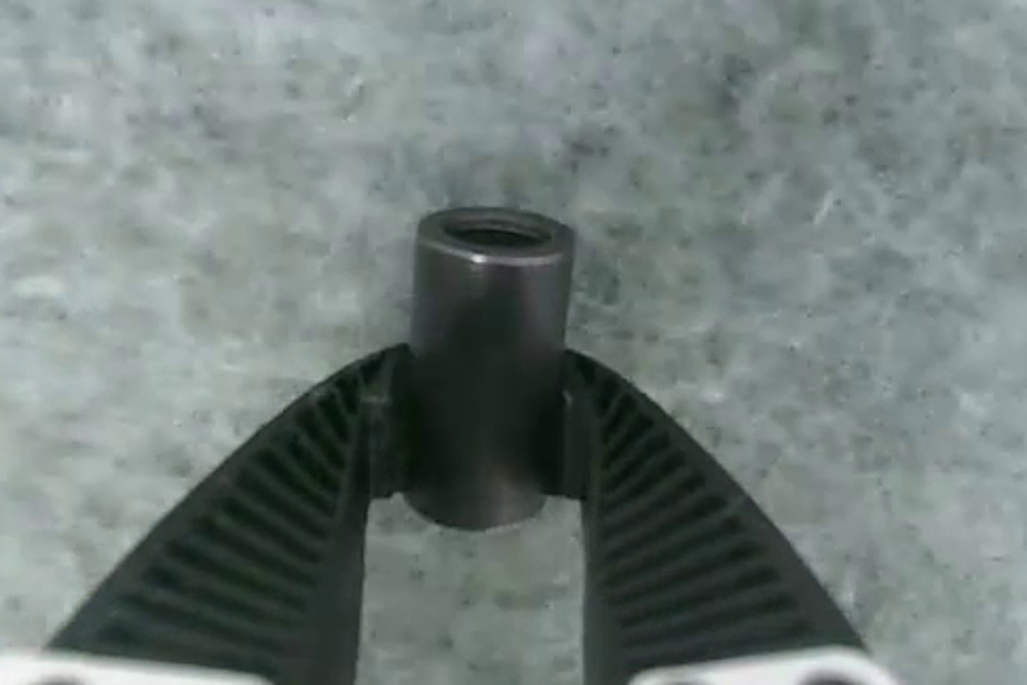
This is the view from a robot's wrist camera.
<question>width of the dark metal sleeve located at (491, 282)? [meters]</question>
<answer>I'd estimate 0.018m.</answer>
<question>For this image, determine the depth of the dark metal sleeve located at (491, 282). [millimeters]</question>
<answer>Around 109mm.</answer>
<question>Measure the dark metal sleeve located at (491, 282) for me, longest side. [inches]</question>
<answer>It's 1.6in long.</answer>
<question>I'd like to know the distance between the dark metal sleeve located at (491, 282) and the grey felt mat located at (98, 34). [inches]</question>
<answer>About 2.2in apart.</answer>
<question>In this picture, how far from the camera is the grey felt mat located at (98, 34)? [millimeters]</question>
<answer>That's 117mm.</answer>
